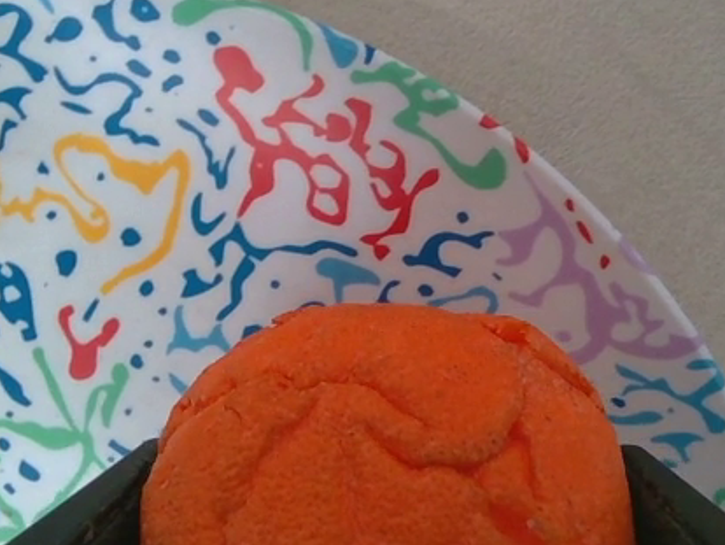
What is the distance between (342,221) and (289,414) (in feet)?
0.144

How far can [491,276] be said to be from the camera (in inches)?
4.32

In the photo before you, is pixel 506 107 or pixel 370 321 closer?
pixel 370 321

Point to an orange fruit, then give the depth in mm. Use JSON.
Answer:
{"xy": [391, 507], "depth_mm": 70}

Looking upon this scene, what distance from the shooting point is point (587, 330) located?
107mm

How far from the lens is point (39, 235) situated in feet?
0.392

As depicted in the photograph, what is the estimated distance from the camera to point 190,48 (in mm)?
108

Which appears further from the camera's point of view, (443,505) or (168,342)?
(168,342)

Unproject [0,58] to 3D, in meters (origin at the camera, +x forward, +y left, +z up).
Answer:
(0.112, 0.059, 0.035)

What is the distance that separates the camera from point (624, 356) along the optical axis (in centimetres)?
10.7

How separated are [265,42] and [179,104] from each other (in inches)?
0.70

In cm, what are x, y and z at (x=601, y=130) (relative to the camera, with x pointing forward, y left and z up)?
(11.3, -4.0, 2.4)

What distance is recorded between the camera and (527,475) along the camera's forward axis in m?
0.073

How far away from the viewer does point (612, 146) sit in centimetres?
11.3

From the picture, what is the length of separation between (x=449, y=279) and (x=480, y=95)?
0.103 ft

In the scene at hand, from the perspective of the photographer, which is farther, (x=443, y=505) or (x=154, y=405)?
(x=154, y=405)

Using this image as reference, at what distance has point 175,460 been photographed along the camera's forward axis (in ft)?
0.254

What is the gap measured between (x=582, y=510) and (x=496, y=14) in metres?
0.079
